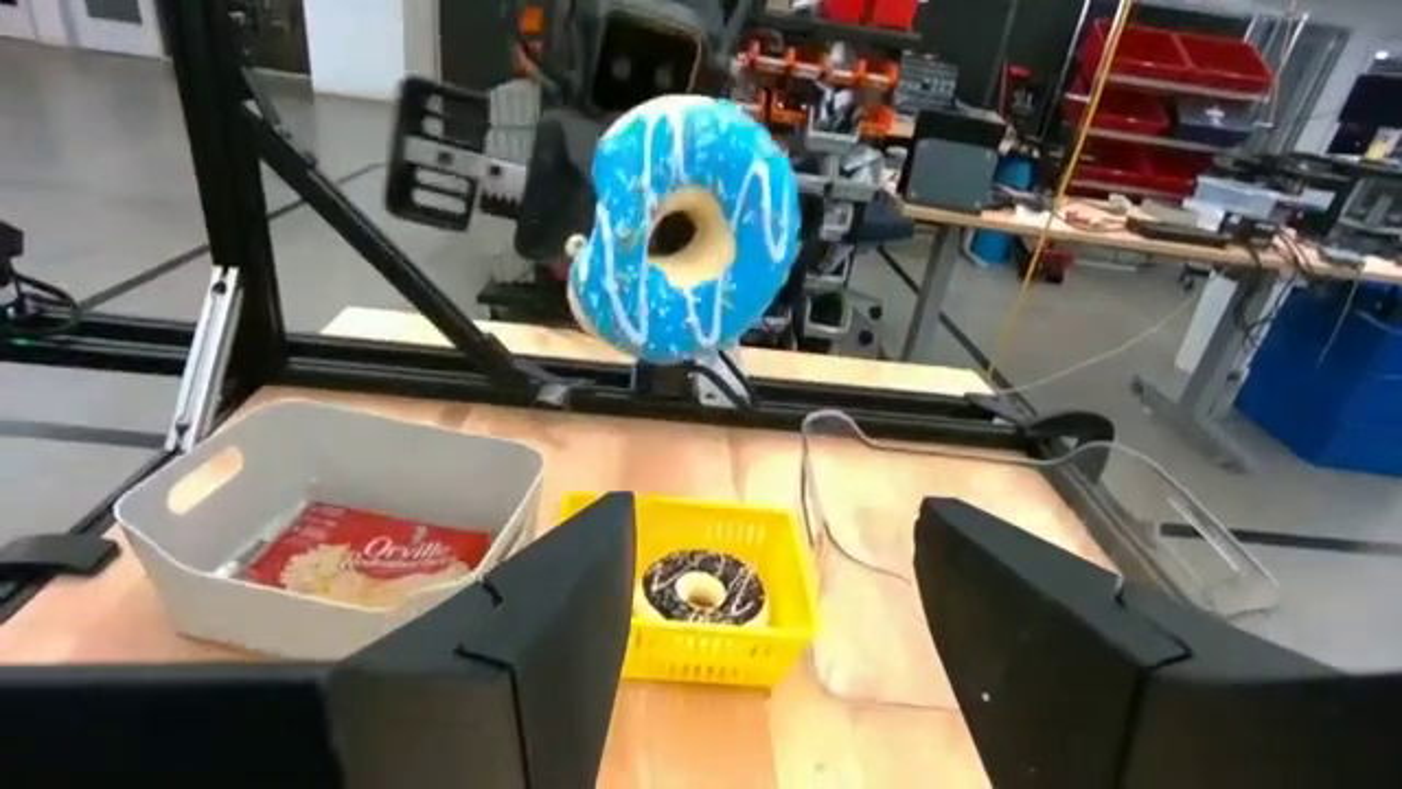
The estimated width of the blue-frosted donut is 5.6 cm.
